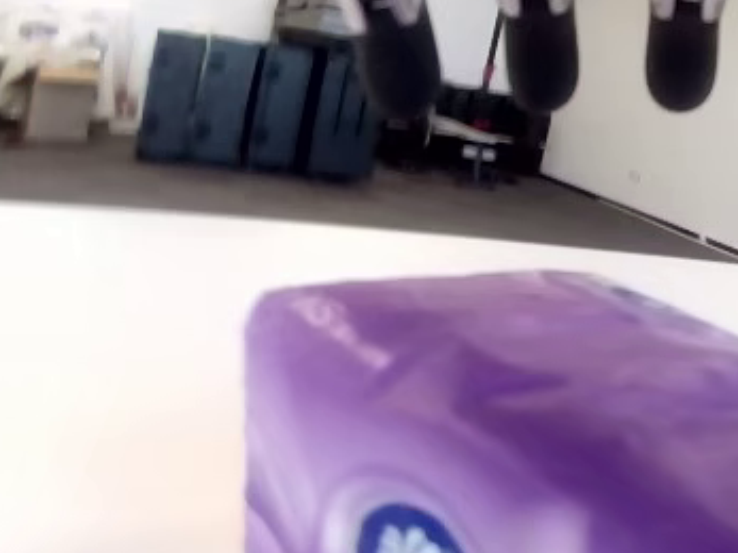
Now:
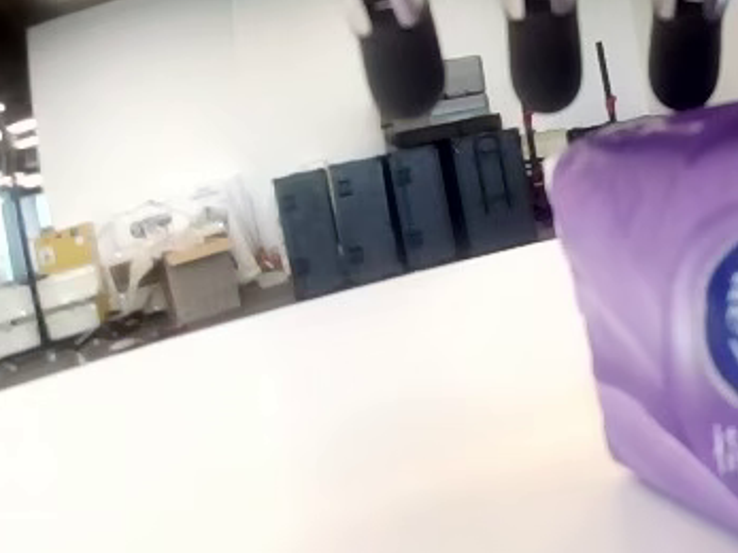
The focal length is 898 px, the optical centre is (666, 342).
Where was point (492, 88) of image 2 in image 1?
hidden
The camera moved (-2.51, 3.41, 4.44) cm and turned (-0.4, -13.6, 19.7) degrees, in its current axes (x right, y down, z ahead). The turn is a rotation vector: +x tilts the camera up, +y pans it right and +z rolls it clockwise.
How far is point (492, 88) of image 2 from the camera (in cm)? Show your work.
In image 1: hidden, so can't triangulate
Depth ≈ 569.3 cm
